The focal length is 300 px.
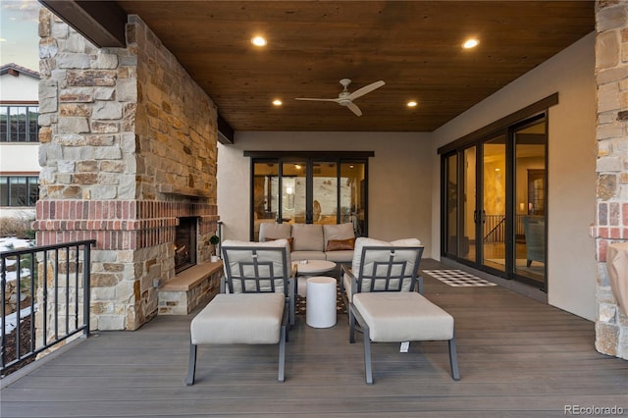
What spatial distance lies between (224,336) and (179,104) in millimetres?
3100

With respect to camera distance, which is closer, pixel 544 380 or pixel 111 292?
pixel 544 380

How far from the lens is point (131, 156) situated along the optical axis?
2893mm

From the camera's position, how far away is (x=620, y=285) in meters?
2.06

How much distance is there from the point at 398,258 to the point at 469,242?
3.89 metres

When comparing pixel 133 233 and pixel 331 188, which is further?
pixel 331 188

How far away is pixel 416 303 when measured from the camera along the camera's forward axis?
2.28 metres

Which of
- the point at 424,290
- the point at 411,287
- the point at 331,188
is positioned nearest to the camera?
the point at 411,287

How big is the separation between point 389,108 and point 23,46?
365 inches

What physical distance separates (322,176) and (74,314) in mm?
5602

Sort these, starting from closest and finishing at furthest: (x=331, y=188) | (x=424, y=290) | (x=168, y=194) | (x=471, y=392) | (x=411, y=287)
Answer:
(x=471, y=392)
(x=411, y=287)
(x=168, y=194)
(x=424, y=290)
(x=331, y=188)

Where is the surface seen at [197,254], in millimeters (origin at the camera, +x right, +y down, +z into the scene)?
(-1762, 691, 4520)

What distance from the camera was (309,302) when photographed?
3.07 m

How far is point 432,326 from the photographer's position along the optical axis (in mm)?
2006

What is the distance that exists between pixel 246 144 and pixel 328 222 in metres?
2.81

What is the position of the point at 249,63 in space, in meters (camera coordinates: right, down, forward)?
(-0.83, -1.88, 3.84)

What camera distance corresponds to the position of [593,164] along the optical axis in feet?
10.6

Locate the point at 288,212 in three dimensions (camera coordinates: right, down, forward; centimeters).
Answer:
(-63, 9, 753)

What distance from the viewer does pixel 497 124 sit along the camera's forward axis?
480 cm

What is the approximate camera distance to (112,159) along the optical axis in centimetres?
290

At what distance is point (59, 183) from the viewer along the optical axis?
2.88m

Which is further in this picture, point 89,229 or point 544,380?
point 89,229

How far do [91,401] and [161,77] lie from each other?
10.2 ft
